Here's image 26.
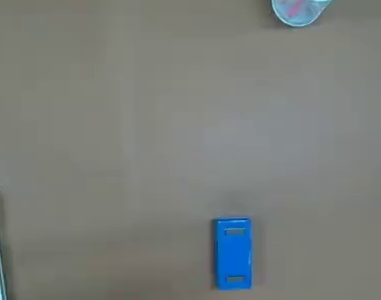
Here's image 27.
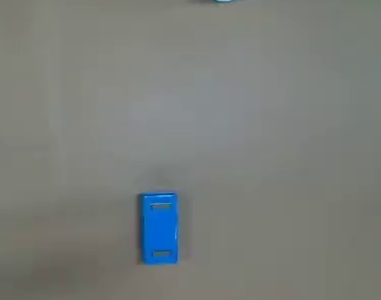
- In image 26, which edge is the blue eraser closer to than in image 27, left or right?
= right
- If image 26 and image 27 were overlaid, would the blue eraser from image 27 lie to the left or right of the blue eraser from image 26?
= left
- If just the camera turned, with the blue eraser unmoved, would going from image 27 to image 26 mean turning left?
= yes
